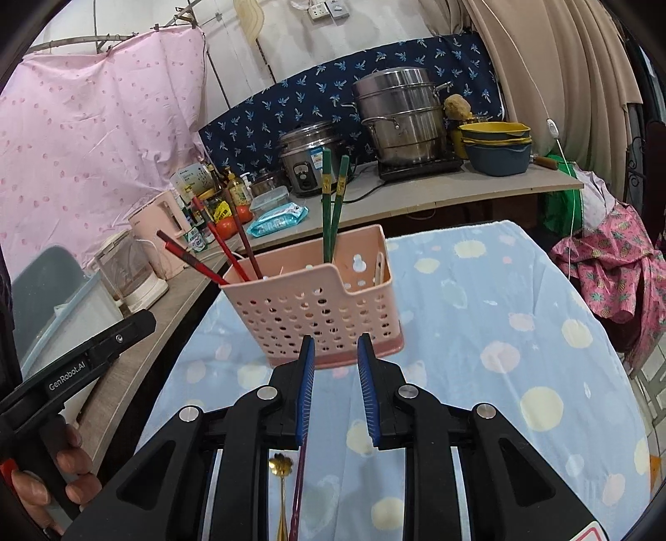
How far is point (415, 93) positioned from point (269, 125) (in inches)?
28.38

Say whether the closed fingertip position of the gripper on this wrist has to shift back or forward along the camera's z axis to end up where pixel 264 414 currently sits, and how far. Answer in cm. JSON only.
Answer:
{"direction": "back", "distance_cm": 6.0}

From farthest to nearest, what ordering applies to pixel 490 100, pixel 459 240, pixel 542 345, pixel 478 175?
pixel 490 100 → pixel 478 175 → pixel 459 240 → pixel 542 345

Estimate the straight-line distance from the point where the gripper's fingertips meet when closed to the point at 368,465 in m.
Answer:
0.164

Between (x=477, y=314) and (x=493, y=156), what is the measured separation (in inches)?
20.96

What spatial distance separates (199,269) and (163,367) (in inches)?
13.98

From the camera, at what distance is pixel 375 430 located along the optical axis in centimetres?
6.8

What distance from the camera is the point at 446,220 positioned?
2.224 ft

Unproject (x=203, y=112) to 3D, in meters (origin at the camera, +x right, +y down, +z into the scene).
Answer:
(-0.716, -0.912, 1.053)

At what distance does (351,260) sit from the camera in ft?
0.993

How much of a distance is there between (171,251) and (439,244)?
441mm

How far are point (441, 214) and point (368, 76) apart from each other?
0.483 metres

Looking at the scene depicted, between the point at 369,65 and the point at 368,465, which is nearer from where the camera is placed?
the point at 368,465

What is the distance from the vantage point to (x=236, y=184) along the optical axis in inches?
40.86

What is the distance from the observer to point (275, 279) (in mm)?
247

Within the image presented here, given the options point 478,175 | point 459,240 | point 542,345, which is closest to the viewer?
point 542,345

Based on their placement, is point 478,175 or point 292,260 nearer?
point 292,260

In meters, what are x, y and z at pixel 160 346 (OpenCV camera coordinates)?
(-0.348, 0.133, 0.419)

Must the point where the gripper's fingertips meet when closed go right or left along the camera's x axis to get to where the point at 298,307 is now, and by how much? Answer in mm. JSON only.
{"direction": "left", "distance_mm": 39}

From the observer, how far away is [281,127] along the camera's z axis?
1033 mm

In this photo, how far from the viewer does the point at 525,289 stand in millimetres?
303

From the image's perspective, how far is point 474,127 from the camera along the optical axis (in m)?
0.651

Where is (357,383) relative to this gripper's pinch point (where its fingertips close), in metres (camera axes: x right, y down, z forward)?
(0.026, 0.085, 0.155)

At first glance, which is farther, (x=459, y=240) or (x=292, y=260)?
(x=459, y=240)

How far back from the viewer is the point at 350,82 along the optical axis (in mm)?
860

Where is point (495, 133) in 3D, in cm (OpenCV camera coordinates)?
(42.7, -39.0, 50.7)

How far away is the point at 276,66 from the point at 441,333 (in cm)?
133.9
